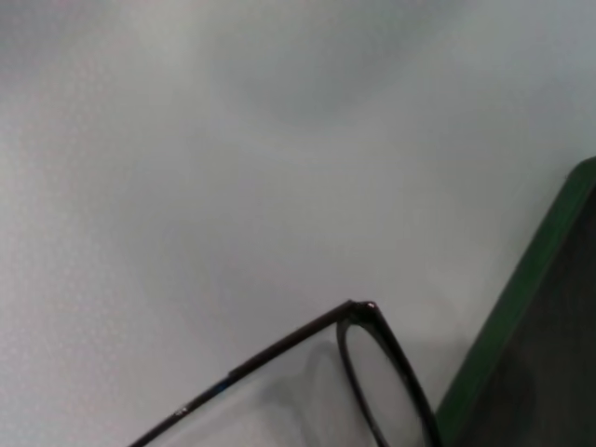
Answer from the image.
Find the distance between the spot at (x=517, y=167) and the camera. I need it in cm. 24.0 centimetres
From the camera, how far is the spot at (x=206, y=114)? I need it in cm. 20.2 centimetres
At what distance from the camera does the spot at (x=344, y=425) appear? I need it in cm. 20.9 centimetres
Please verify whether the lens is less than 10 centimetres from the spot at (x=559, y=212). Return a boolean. False
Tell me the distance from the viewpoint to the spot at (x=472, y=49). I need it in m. 0.240 metres
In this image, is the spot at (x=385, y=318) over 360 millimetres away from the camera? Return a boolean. False
